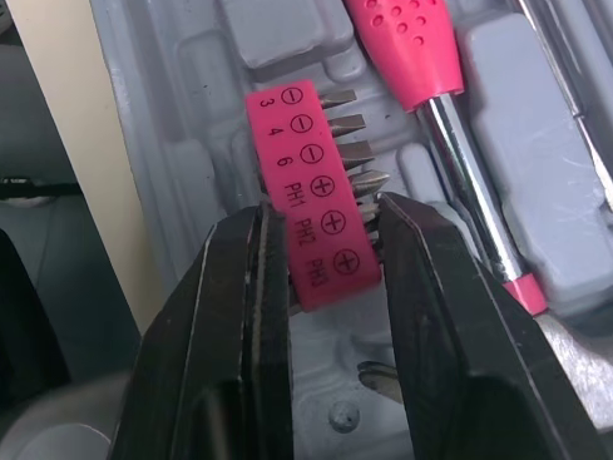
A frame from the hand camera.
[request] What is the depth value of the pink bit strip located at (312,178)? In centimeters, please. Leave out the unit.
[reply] 9.9
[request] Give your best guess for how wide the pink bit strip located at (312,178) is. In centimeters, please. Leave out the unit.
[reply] 1.6
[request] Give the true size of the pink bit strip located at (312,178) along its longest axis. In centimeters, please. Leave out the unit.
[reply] 4.8
